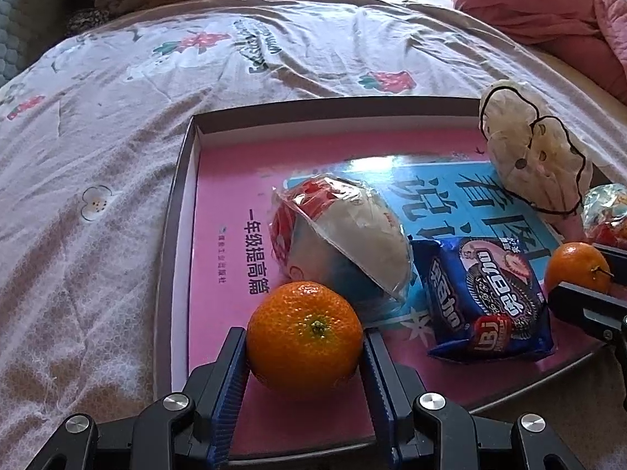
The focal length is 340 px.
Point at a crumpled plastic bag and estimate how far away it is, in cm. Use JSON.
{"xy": [529, 158], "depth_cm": 19.2}
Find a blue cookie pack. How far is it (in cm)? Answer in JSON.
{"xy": [485, 301], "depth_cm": 12.0}
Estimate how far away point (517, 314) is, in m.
0.119
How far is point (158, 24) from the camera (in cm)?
52.2
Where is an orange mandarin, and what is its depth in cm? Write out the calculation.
Pixel: (305, 326)
Opposite edges: (249, 321), (358, 359)
Apparent size = sqrt((358 - 249)^2 + (359 - 321)^2) = 115 px
Actual size: about 3.7 cm
Distance from the camera = focal length * actual size / apparent size = 340 * 3.7 / 115 = 10.9 cm
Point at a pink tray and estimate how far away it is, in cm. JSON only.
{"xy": [179, 213], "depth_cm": 17.1}
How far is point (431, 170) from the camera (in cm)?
22.5
